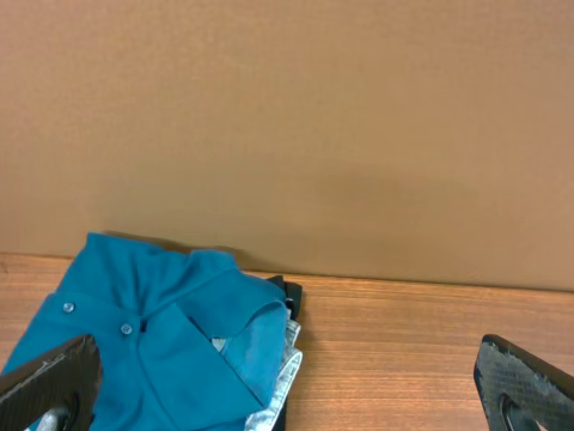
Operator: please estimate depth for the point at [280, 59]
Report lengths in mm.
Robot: 316 mm.
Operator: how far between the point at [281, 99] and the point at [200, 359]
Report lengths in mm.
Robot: 266 mm.
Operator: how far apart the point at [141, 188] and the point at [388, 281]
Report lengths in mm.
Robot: 371 mm.
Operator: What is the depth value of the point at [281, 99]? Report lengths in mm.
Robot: 345 mm.
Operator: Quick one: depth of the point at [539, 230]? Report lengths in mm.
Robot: 477 mm.
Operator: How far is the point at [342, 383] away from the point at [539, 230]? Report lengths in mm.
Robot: 312 mm.
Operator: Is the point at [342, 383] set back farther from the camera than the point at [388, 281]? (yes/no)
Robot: No.
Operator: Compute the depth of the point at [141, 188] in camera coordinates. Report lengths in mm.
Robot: 448 mm.
